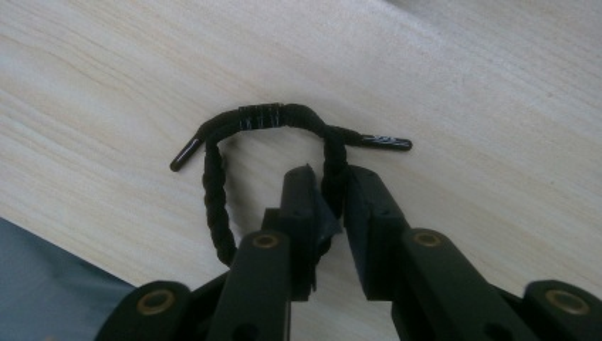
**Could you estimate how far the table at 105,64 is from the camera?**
11 cm

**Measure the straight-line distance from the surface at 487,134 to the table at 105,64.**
14 cm

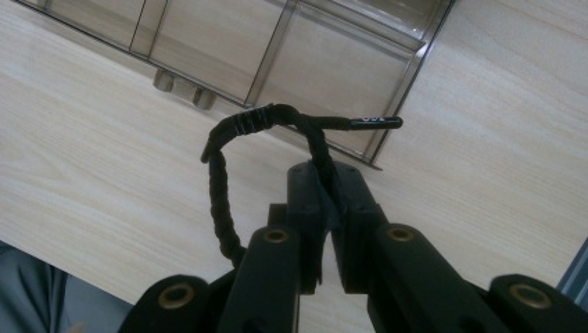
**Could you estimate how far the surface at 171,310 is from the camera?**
5 cm

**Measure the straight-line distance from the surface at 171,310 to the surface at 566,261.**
22 cm

